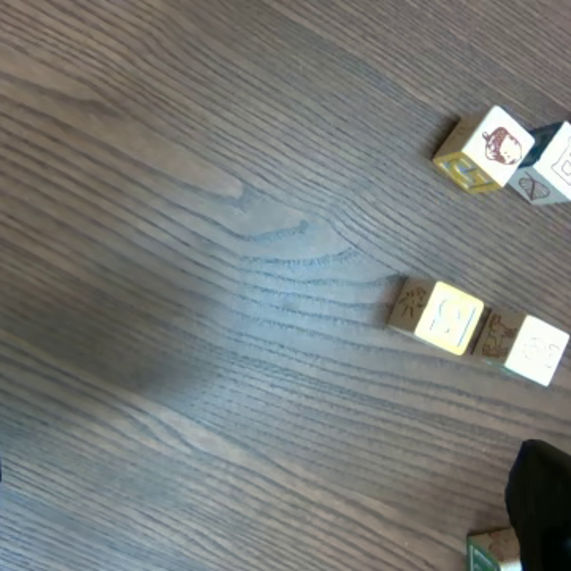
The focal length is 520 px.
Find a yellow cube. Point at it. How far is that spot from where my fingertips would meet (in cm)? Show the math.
Where the fingertips would meet: pixel (228, 469), depth: about 9.5 cm
Yellow cube: pixel (438, 314), depth: about 26.1 cm
Forward = object depth - fingertip depth = 26.1 - 9.5 = 16.6 cm
Right of the fingertips: about 10.5 cm
Down from the fingertips: about -2.0 cm
Straight-line distance = sqrt(forward^2 + right^2 + down^2) = sqrt(16.6^2 + 10.5^2 + (-2.0)^2) = 19.7 cm
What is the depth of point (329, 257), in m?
0.281
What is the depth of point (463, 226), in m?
0.294
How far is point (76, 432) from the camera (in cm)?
26.4
